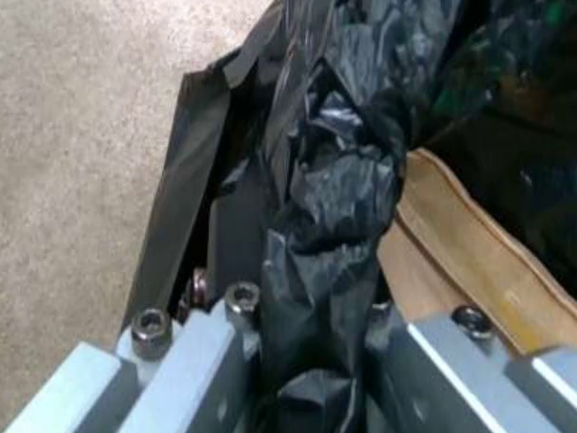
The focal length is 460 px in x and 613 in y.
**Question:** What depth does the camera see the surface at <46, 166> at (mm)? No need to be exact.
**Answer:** around 487 mm

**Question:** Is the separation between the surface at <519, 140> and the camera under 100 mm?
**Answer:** no

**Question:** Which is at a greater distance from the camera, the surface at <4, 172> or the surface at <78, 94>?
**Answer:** the surface at <78, 94>

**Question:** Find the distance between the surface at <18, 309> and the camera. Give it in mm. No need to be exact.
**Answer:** around 399 mm

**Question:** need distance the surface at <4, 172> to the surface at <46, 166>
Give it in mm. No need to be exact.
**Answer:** around 44 mm

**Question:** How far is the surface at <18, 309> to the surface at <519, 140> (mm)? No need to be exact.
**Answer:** around 402 mm

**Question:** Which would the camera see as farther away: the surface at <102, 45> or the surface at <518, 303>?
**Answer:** the surface at <102, 45>

